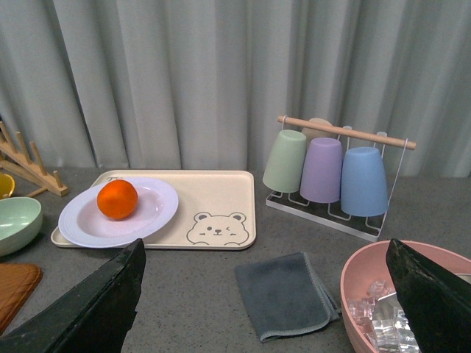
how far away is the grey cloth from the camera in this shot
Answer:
The grey cloth sits about 42.8 centimeters away.
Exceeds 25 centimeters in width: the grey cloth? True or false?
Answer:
False
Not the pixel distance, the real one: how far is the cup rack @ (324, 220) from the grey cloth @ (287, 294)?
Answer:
I'd say 20.0 centimeters.
